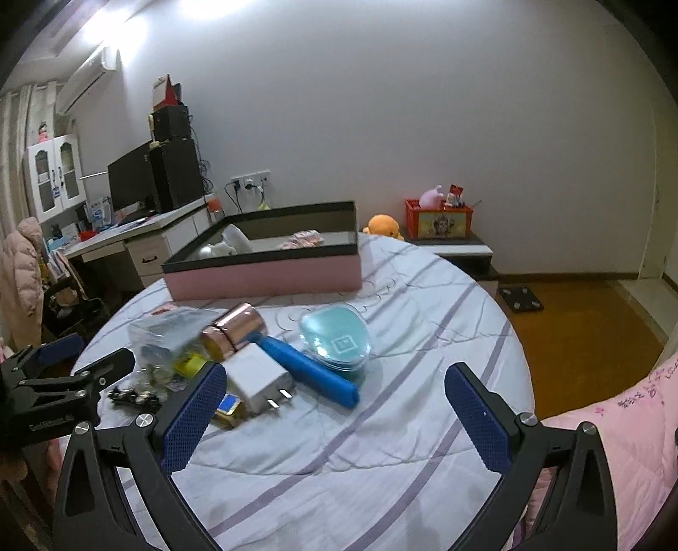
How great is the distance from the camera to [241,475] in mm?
128

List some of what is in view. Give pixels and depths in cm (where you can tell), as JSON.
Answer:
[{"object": "rose-gold tin", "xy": [237, 329], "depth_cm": 21.4}, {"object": "teal heart-shaped box", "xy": [337, 341], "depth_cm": 19.5}, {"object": "bed sheet", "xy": [382, 445], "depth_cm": 14.2}, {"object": "pink quilt", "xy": [626, 445]}, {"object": "white charger", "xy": [259, 383], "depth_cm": 17.8}, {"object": "blue case", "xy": [309, 371], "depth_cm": 18.4}]

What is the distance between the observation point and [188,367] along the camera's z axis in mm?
194

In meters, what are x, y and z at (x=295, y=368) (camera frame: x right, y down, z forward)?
(-0.030, 0.059, 0.193)

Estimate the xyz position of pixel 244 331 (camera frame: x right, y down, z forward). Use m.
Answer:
(-0.078, 0.036, 0.217)

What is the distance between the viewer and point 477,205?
1.285 meters

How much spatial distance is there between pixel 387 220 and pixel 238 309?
101.5 cm

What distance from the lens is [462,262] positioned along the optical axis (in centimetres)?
109.4

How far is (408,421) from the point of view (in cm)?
15.5

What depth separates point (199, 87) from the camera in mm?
1022

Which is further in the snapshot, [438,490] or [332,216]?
[332,216]

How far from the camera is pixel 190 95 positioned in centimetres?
104.6

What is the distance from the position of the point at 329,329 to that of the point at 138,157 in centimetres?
171.3

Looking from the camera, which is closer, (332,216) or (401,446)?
(401,446)

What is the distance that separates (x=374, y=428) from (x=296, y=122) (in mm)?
1405

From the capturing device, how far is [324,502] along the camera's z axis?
0.112 meters

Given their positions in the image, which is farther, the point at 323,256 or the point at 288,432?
the point at 323,256

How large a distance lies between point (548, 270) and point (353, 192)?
1505 millimetres
